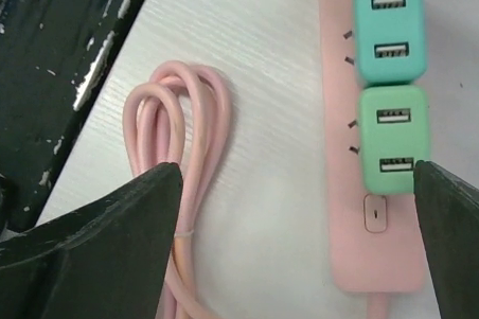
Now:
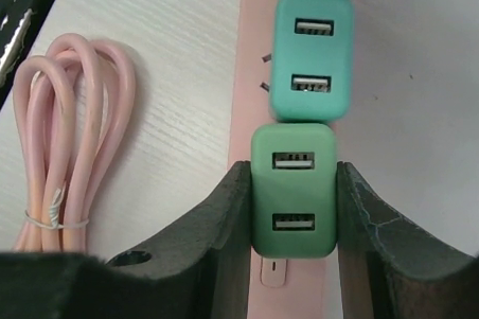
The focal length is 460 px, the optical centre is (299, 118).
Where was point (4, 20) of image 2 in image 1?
[90, 41]
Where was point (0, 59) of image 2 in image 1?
[86, 76]
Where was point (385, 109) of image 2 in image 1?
[436, 116]
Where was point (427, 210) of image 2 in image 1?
out of view
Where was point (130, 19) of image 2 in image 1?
[200, 38]
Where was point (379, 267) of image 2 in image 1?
on the gripper
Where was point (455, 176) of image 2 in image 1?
out of view
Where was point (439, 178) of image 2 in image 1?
out of view
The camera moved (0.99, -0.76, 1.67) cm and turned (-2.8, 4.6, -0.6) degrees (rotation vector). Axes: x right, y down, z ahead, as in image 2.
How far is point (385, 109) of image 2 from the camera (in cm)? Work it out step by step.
In image 1: (436, 116)
Lens distortion: small
With the camera's turn undone = (436, 116) rotated by (2.8, -4.6, 0.6) degrees = (397, 95)
Disparity in y = 95 − 109 = -14 px
Pixels from centre = 95 − 118 = -23 px
Depth = (focal length × move down − pixels from centre × move ahead) ÷ disparity = (460 × (-0.76) − (-23) × 1.67) ÷ (-14) = (-349.6 − (-38.41)) ÷ (-14) = -311.19 ÷ (-14) = 22.2 cm
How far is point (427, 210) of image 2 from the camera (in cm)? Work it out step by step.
In image 1: out of view, so can't triangulate
Depth ≈ 23.3 cm
